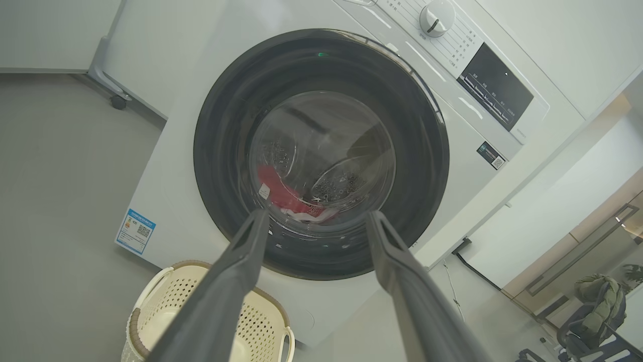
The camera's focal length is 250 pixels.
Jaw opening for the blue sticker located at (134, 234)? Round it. Roughly 6 centimeters.
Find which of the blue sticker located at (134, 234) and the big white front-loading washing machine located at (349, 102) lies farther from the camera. I'd go with the blue sticker.
